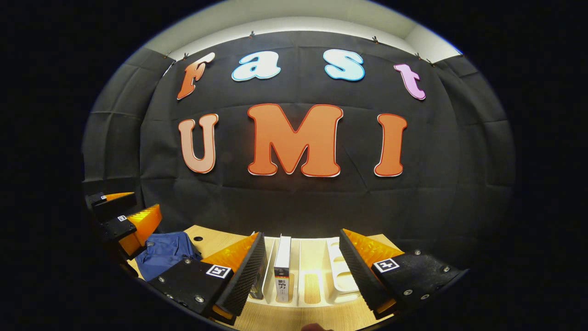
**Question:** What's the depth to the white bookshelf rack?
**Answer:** 0.270 m.

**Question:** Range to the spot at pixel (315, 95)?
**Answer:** 0.540 m.

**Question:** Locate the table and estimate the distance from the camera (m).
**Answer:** (216, 239), 0.608 m

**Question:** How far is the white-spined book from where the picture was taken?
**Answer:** 0.234 m.

